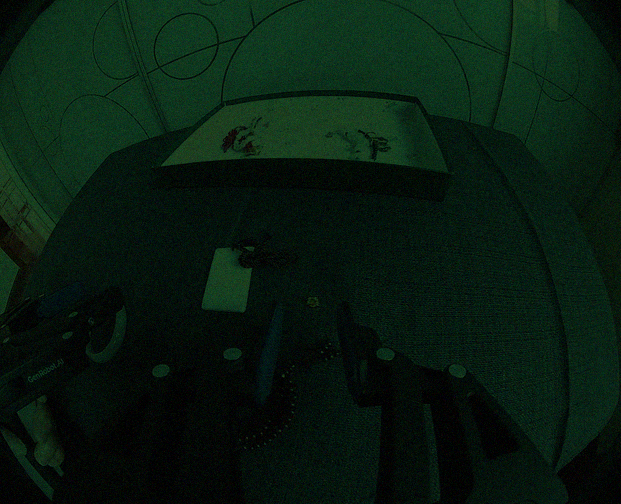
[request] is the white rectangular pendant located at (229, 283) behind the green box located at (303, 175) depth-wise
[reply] No
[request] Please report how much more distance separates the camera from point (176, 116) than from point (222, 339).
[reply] 25.3 centimetres
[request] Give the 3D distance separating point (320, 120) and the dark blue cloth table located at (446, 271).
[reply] 27.1 centimetres
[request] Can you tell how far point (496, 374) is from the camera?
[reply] 10.9 centimetres
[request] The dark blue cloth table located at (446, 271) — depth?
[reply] 15.9 centimetres
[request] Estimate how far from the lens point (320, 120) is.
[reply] 31.1 centimetres
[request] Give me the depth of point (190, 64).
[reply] 30.4 centimetres
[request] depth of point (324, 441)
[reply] 10.3 centimetres
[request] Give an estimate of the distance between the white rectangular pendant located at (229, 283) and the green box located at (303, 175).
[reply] 11.5 centimetres
